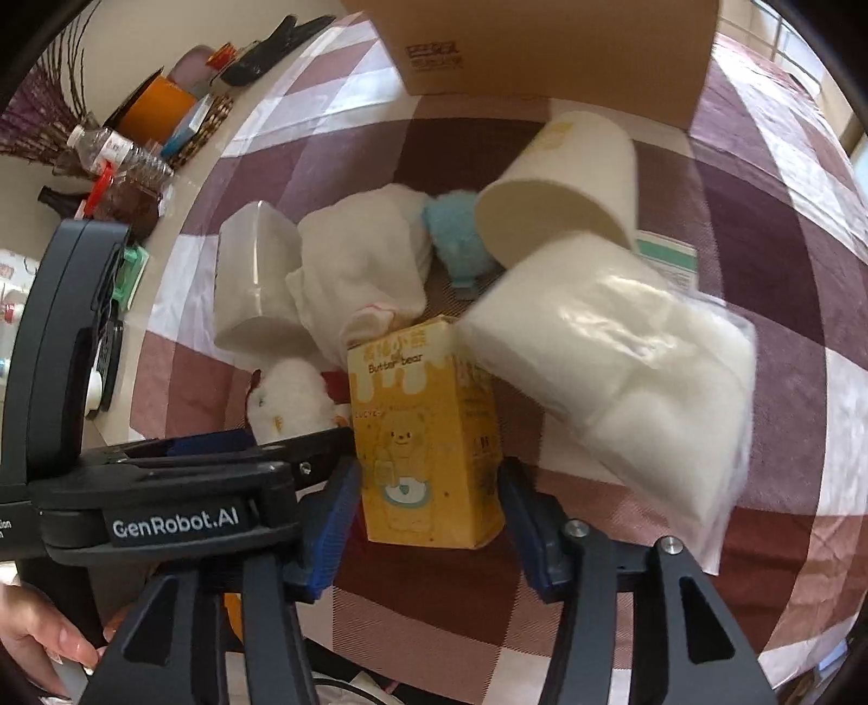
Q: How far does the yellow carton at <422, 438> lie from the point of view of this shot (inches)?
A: 4.5 in
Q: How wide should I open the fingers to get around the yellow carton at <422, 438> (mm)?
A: 57 mm
